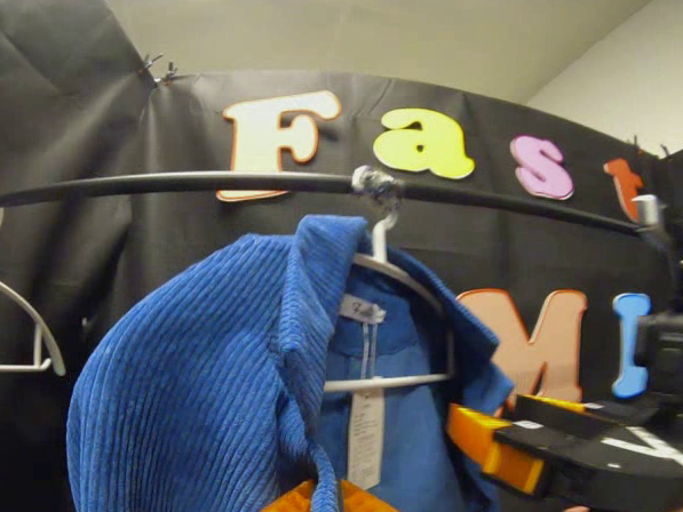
- How far does the camera sit from pixel 314,48? Tell me briefly.
- 1526 millimetres.
- Which of these is closer to the viewer: pixel 339,135 or pixel 121,374? Tell me briefly.
- That would be pixel 121,374.
- Roughly how far is pixel 121,374 from pixel 314,48 in the actual scene? Tell me briefly.
- Just about 1871 millimetres.
- Nearer to camera: pixel 24,422, or pixel 446,182? Tell me briefly.
- I'd say pixel 24,422.
- Would pixel 400,322 be farther from the viewpoint than pixel 351,158?
- No.
- how far between pixel 446,182 and pixel 24,422
Tell me briefly.
- My estimate is 933 millimetres.
